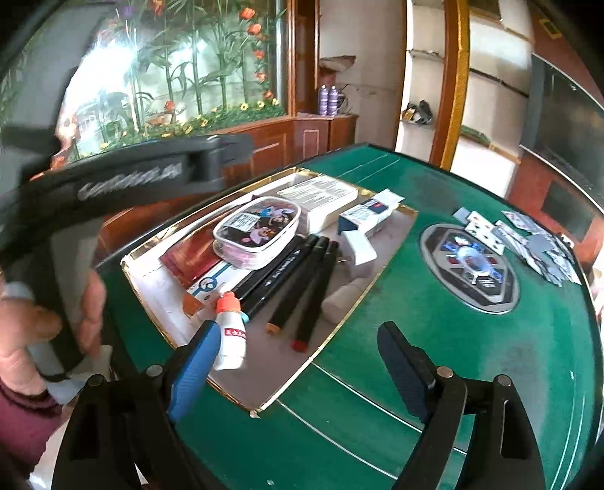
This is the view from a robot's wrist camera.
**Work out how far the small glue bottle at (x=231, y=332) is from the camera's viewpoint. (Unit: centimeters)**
16.8

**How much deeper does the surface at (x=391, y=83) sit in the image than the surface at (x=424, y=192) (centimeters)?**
76.5

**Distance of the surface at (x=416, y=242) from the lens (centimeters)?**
31.0

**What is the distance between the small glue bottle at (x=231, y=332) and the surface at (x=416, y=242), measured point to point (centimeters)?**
27.9

